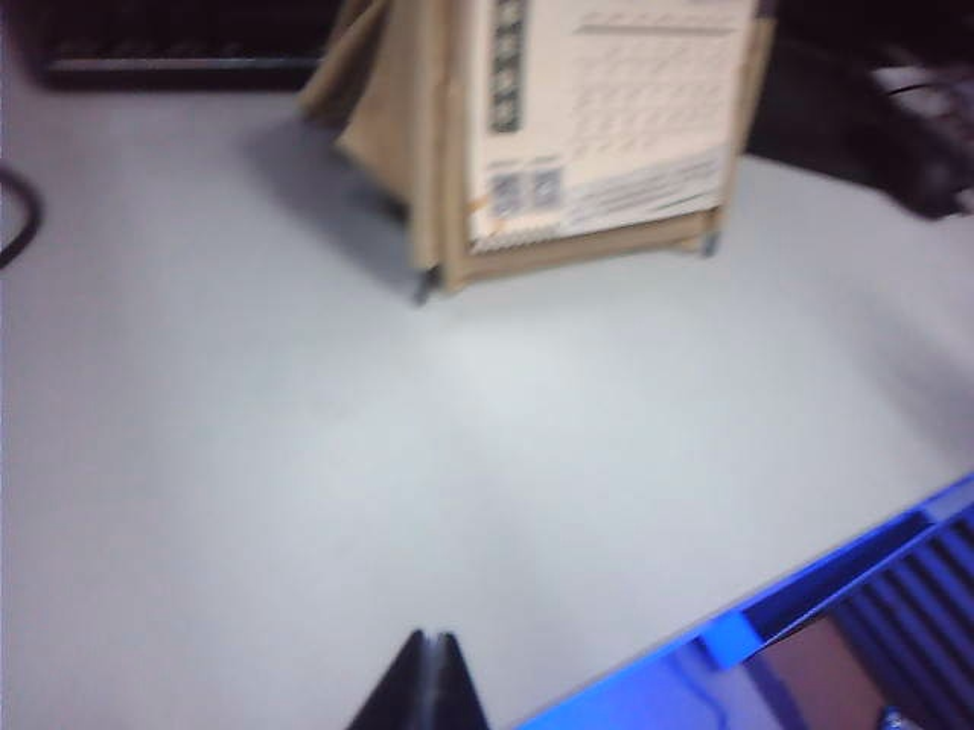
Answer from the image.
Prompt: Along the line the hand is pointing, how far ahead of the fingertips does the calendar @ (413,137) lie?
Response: The calendar @ (413,137): 220 millimetres.

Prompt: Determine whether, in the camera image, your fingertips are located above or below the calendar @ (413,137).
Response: In the camera image, the fingertips are below the calendar @ (413,137).

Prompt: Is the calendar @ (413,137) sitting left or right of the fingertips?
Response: Easy: left.

